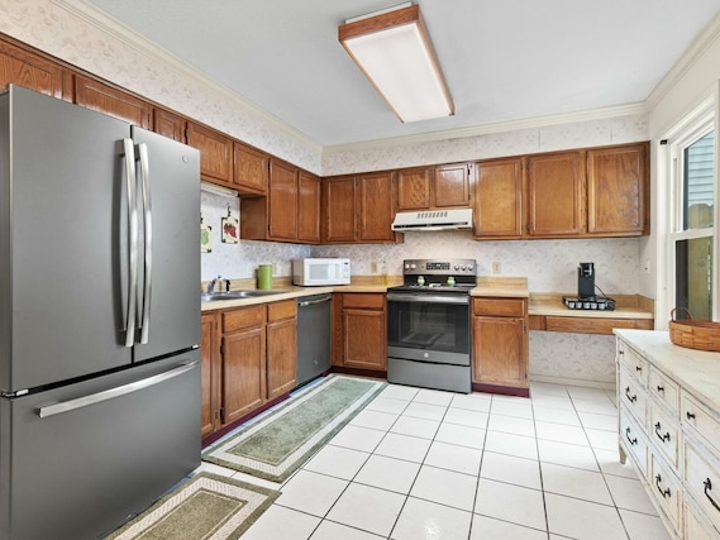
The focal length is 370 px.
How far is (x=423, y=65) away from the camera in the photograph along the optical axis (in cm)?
243

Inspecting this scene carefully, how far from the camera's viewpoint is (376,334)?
151 inches

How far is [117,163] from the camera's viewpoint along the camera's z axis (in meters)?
1.65

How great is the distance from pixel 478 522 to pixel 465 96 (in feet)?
9.85

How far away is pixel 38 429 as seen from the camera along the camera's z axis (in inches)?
53.9

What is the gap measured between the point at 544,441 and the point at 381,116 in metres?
2.98

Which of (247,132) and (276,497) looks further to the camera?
(247,132)

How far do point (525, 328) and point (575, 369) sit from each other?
930mm

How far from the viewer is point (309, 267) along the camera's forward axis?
4031 mm

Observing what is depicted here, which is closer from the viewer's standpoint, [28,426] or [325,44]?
[28,426]

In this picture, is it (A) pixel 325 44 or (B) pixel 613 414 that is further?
(B) pixel 613 414

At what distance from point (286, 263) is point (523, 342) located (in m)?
2.56

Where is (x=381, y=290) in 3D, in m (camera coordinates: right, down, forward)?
(0.22, 0.21, 3.80)

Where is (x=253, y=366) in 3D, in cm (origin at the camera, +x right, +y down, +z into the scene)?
(-80, 72, 281)

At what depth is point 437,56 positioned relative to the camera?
2.53 metres

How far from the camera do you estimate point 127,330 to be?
165 centimetres

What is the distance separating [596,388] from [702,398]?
9.16 ft

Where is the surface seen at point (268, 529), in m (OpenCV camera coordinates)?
(-0.41, 1.17, 1.69)

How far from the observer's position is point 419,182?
407 cm

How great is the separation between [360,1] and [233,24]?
77cm

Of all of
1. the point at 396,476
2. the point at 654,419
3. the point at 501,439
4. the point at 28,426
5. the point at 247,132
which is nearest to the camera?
the point at 28,426

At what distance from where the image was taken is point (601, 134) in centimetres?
349

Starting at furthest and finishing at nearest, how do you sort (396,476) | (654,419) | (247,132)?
1. (247,132)
2. (396,476)
3. (654,419)
